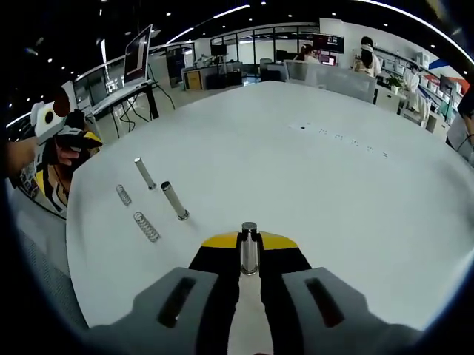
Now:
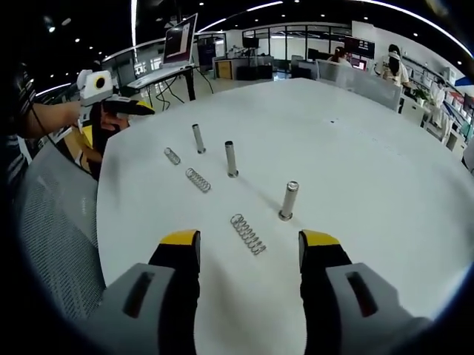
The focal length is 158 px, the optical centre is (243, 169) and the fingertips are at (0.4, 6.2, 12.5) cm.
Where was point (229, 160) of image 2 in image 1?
[173, 203]
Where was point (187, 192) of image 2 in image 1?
[138, 242]
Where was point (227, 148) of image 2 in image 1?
[166, 191]
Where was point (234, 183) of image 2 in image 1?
[183, 227]
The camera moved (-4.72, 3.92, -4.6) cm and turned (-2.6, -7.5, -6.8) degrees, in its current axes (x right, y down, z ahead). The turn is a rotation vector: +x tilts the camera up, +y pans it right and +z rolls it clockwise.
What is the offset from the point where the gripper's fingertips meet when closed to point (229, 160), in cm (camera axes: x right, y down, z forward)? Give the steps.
Match in image 1: (173, 203)
Lens distortion: too large to triangulate
Depth ≈ 22.8 cm
Right of the camera = (x - centre x) × depth / focal length = (229 - 243) × 22.8 / 158 = -2.0 cm
Down from the camera = (y - centre y) × depth / focal length = (160 - 169) × 22.8 / 158 = -1.3 cm
From the fingertips = (right, down, depth) - fingertips = (-2.0, -1.3, 22.8) - (0.4, 6.2, 12.5) = (-2.4, -7.5, 10.3) cm
Would the fingertips close on that exact spot? no
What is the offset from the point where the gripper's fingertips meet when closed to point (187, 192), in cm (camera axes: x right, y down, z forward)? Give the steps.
Match in image 1: (138, 242)
Lens distortion: too large to triangulate
Depth ≈ 23.0 cm
Right of the camera ≈ -8.6 cm
Down from the camera ≈ 3.7 cm
From the fingertips = (right, down, depth) - fingertips = (-8.6, 3.7, 23.0) - (0.4, 6.2, 12.5) = (-9.0, -2.5, 10.5) cm
Would the fingertips close on that exact spot? no
